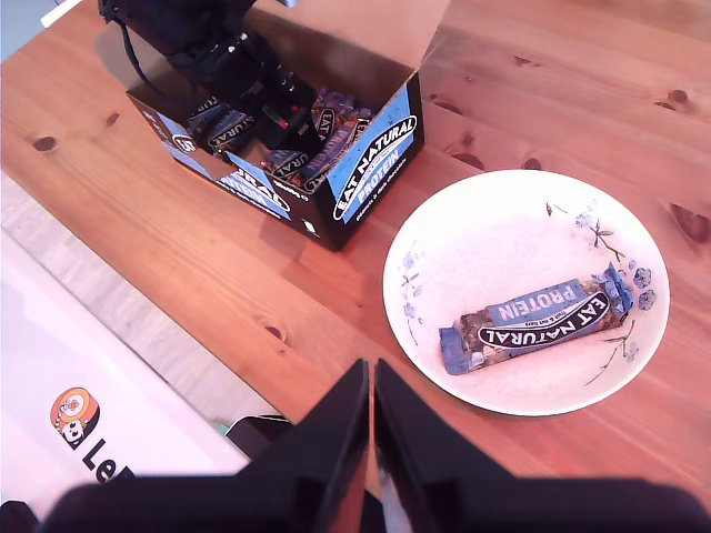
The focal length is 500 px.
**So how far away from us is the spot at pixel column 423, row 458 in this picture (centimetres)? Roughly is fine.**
8

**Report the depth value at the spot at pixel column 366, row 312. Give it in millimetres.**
409

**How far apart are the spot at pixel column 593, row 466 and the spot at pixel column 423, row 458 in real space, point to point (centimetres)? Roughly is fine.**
30

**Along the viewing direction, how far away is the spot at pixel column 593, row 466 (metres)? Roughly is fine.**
0.33

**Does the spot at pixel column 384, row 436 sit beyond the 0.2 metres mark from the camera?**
nope

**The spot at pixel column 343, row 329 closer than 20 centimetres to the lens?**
nope

